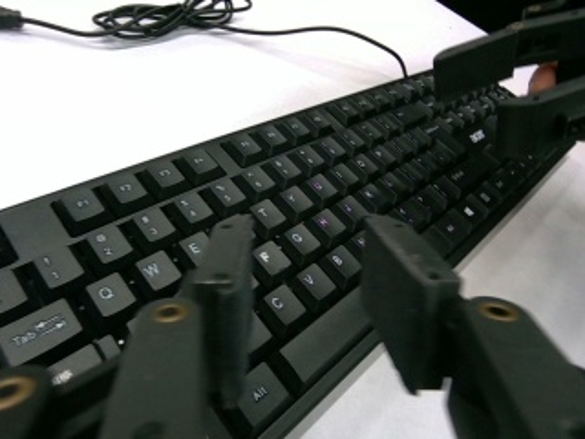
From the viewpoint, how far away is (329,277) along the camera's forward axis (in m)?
0.178

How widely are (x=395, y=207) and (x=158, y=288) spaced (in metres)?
0.136

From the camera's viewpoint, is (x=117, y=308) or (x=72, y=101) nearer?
(x=117, y=308)

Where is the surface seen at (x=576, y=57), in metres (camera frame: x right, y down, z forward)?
(0.148, -0.084, 0.212)

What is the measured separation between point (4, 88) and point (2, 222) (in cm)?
11.3

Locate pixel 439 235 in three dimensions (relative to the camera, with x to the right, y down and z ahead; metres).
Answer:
(0.078, 0.008, 0.215)

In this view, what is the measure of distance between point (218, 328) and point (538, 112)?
14.2 centimetres

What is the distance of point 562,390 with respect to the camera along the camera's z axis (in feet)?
0.172

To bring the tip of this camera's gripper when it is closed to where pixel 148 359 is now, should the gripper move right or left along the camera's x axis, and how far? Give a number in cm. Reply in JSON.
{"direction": "left", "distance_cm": 2.6}

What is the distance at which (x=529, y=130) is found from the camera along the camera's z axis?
6.05 inches

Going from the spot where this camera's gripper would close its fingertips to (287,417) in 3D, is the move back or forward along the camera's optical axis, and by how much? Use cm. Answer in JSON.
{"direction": "forward", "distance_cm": 2.2}

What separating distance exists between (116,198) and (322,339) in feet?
0.332

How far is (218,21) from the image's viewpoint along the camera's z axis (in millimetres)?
319

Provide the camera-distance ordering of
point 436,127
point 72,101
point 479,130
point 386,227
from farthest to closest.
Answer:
point 479,130, point 436,127, point 72,101, point 386,227

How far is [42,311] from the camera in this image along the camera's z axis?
0.126 m

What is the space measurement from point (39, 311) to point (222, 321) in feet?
0.286

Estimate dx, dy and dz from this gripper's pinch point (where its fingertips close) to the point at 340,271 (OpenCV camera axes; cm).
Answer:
(1.6, 1.5, 6.2)

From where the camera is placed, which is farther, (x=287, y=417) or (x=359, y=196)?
(x=359, y=196)

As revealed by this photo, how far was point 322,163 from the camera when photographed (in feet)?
0.713

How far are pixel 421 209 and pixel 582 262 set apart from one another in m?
0.138

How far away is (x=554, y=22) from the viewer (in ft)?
0.637

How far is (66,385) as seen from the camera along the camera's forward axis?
61 millimetres

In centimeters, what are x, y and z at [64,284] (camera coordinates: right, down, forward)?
(-7.9, 2.3, 13.4)

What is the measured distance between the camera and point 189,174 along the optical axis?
18.5cm

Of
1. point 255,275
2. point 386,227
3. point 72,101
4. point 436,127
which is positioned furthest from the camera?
point 436,127

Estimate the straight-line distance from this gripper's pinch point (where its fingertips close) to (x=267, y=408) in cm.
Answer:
6.0

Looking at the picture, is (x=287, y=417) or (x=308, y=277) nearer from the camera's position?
(x=287, y=417)
